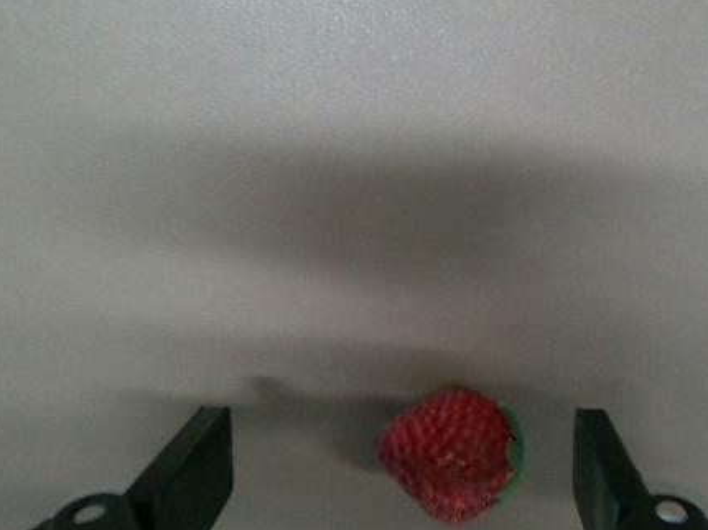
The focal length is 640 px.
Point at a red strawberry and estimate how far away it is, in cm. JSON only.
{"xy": [450, 450], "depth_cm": 15.5}
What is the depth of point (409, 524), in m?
0.180
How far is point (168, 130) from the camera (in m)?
0.158
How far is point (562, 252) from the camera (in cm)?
17.0
